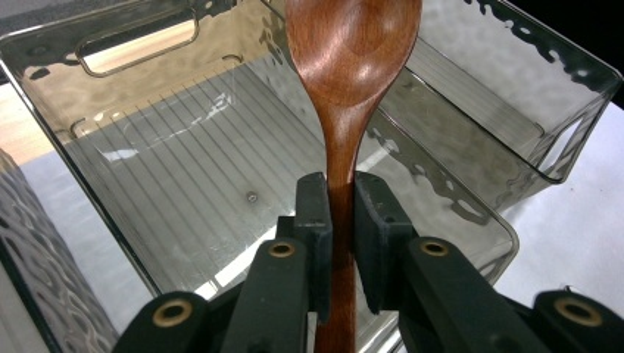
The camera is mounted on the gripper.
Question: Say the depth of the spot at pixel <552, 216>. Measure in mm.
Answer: 271

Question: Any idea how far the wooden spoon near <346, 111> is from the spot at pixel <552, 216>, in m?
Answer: 0.278

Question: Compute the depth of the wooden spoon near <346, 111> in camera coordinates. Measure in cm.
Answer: 8.3

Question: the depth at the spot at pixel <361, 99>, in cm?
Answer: 8.2

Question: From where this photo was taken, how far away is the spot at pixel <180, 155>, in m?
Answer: 0.235

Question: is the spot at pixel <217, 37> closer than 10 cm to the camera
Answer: No

